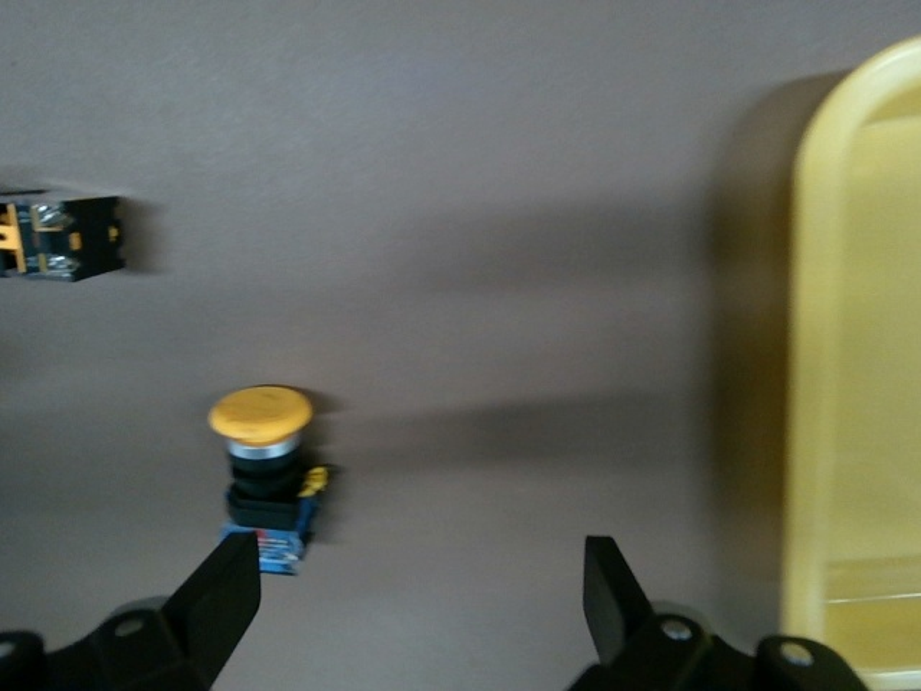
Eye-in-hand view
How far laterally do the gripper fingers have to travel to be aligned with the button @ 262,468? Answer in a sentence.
Measured left/right from the fingertips, the button @ 262,468 sits 7 centimeters left.
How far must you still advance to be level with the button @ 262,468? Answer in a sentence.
The gripper's remaining advance to be level with the button @ 262,468 is 6 centimeters.
